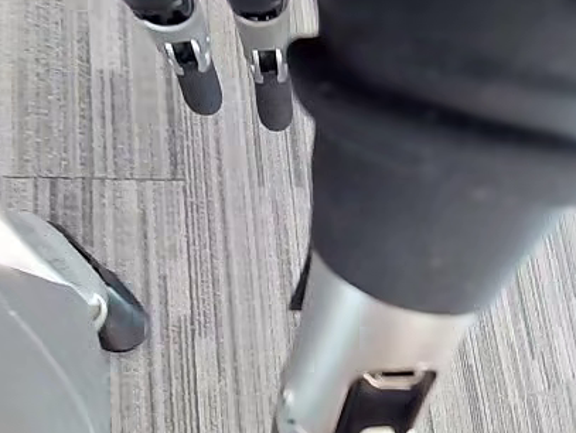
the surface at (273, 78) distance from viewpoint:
14.7cm.
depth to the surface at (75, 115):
55.6cm.
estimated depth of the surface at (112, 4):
59.6cm.
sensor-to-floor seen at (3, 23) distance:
53.7cm.
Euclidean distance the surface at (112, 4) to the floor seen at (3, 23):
13.0cm.
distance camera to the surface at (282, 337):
63.5cm.
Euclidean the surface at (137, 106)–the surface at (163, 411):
39.1cm.
